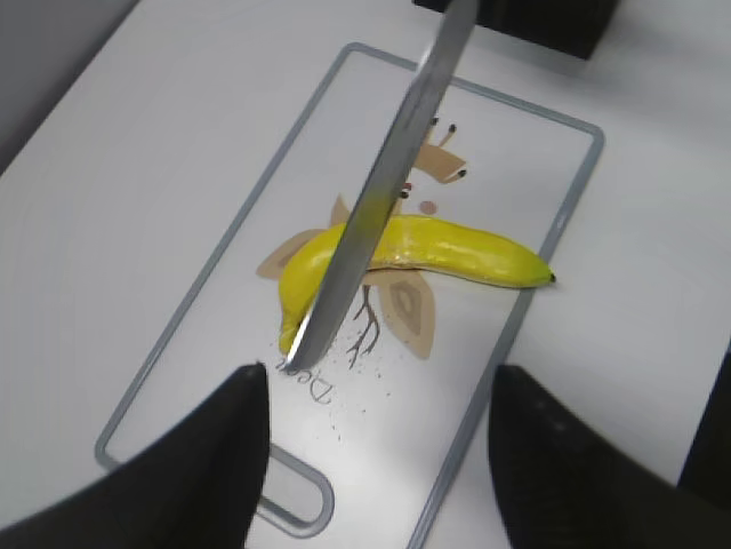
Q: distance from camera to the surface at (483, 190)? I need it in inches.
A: 15.9in
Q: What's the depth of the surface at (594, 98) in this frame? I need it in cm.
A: 40.9cm
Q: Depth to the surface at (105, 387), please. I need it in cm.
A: 40.9cm
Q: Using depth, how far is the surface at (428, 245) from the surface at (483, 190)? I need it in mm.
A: 71mm
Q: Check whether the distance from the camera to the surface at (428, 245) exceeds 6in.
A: Yes
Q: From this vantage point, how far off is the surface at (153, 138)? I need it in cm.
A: 46.6cm
